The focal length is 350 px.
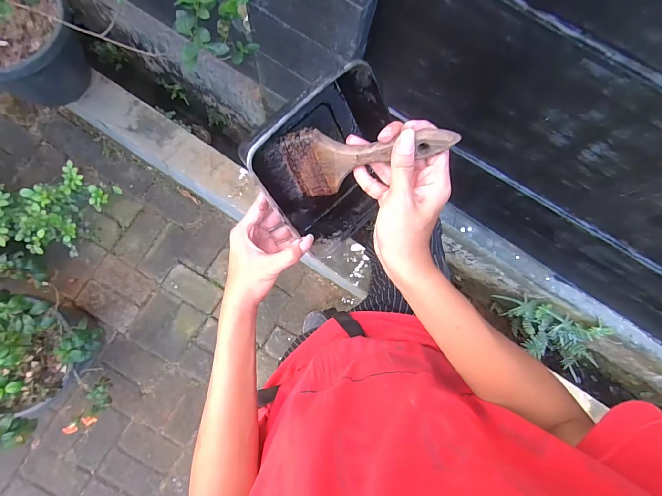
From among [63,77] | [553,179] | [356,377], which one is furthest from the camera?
[63,77]

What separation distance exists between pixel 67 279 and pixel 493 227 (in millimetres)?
1561

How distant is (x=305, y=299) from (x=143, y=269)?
60.2 centimetres

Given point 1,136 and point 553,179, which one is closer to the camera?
point 553,179

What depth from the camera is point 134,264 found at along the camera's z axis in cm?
127.0

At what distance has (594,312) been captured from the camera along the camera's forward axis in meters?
1.303

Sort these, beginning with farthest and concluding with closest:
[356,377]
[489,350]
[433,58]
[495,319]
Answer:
[495,319] > [433,58] > [356,377] > [489,350]

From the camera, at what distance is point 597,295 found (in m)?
1.252

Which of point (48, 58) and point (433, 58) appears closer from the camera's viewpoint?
point (433, 58)

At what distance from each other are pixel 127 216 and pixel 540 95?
1329mm

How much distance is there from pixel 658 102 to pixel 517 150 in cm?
30.1

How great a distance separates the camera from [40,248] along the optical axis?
0.743 meters

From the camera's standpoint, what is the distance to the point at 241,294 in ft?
1.242

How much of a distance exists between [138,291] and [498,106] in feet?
4.170

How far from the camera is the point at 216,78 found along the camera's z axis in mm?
1270

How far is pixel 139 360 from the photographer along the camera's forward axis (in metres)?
1.247

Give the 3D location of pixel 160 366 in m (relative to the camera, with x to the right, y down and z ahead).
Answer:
(-0.616, 0.428, 1.255)

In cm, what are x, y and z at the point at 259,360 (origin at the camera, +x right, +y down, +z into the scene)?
(-26.4, 41.4, 127.9)

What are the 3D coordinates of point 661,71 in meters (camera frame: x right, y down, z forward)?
(0.534, -0.286, 0.561)

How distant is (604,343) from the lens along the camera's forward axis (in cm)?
142.4

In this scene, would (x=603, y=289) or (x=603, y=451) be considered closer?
(x=603, y=451)

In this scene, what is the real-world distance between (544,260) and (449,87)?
79.5cm

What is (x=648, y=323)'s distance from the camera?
1242 mm
